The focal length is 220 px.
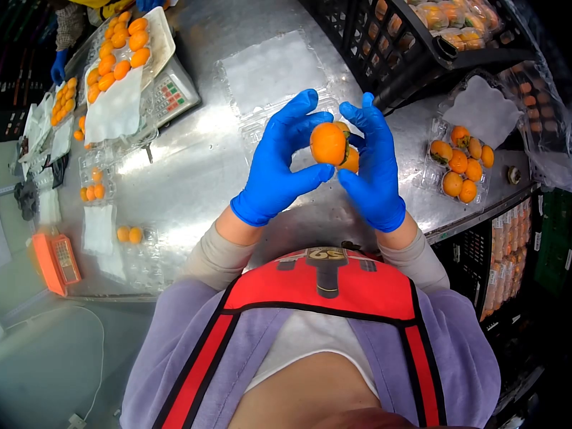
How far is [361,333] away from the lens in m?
0.19

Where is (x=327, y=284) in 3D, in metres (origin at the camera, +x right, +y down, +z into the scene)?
(0.046, 0.077, 0.233)

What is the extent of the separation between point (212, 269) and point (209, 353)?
0.481 ft

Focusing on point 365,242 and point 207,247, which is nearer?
point 207,247

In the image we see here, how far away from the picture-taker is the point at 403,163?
1.366 feet

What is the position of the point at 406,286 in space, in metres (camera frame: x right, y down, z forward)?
(0.151, 0.088, 0.231)

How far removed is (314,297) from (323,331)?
0.04 metres

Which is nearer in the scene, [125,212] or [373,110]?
[373,110]

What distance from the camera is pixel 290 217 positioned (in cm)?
48.0

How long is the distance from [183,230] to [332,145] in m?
0.44

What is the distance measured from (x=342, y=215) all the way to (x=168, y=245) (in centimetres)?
44.4

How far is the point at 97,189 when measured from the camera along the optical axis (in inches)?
19.04

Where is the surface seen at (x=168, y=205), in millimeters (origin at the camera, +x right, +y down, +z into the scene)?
(-296, -21, 502)

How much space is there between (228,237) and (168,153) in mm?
343

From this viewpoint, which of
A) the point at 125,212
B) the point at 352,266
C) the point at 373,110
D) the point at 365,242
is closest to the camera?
the point at 373,110

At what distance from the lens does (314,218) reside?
1.556 ft

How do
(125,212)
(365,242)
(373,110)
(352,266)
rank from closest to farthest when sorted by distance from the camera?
(373,110) → (352,266) → (365,242) → (125,212)

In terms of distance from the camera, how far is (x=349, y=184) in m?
0.24

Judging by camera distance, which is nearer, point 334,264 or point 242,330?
point 242,330

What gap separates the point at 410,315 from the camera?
0.640ft

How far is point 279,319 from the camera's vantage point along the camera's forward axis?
20.0 centimetres

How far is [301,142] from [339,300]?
0.631ft

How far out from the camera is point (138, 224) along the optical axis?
52.0 centimetres
